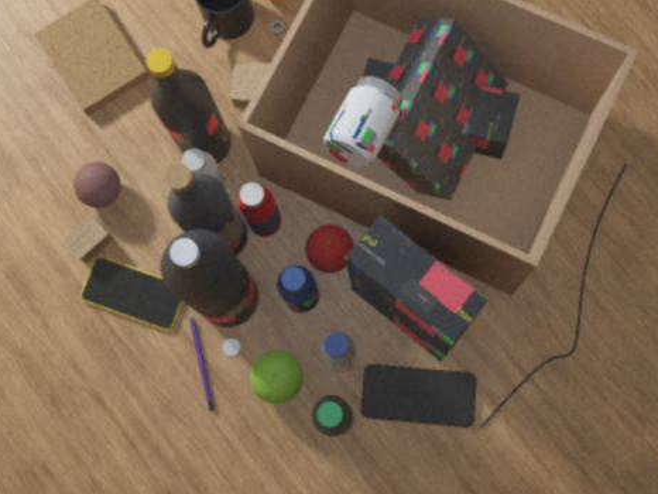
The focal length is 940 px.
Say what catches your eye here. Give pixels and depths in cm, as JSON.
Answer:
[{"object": "bottle", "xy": [204, 206], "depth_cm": 113.8}, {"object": "phone", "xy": [418, 395], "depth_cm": 128.8}, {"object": "pen", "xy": [202, 364], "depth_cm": 131.3}, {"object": "jar", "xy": [363, 122], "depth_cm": 115.8}]

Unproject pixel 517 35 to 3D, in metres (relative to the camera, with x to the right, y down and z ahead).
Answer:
(0.249, -0.279, 1.247)

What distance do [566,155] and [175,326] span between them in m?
0.61

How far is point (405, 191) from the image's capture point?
135.6cm

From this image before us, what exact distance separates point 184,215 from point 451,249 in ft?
1.14

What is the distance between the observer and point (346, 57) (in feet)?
4.61

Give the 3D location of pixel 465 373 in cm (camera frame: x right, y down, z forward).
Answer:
(18.7, 17.3, 129.1)

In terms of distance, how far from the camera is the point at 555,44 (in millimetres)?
1219

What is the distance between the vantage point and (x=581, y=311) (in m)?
1.31

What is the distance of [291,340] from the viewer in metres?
1.32

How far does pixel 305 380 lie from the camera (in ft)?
4.29

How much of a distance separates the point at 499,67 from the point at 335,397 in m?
0.54

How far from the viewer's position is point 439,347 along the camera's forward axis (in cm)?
119.1

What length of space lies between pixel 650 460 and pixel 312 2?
2.464 feet

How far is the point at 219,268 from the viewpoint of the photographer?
1.09 meters
